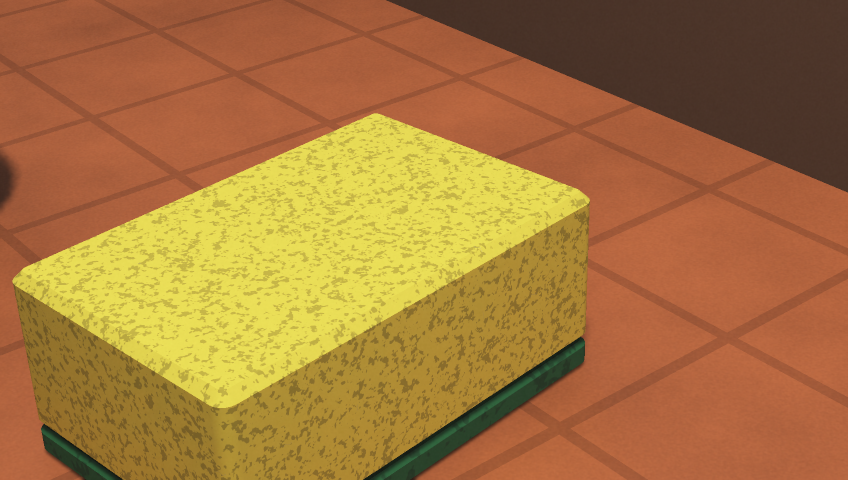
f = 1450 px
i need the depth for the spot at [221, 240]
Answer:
Approximately 27.0 cm.
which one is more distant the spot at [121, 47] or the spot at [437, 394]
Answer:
The spot at [121, 47].
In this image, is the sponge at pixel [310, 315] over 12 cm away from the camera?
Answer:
Yep.
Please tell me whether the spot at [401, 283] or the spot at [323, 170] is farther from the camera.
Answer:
The spot at [323, 170].
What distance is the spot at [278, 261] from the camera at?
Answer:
Approximately 26.3 cm.
